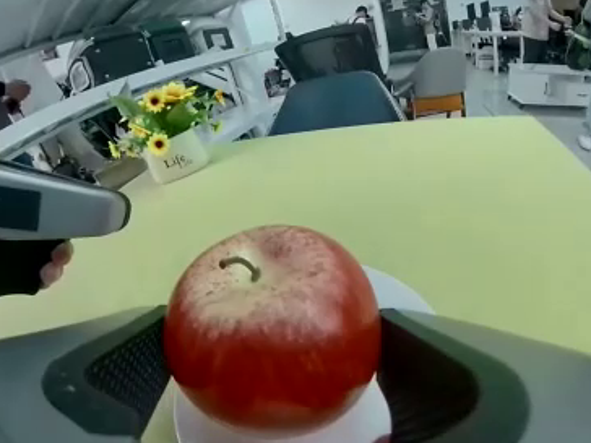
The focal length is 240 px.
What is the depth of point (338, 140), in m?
0.392
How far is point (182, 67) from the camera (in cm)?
94.2
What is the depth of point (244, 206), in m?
0.298
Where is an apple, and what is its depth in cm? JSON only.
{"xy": [273, 317], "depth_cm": 5.7}
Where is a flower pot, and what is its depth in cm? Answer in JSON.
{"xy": [187, 154], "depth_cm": 43.9}
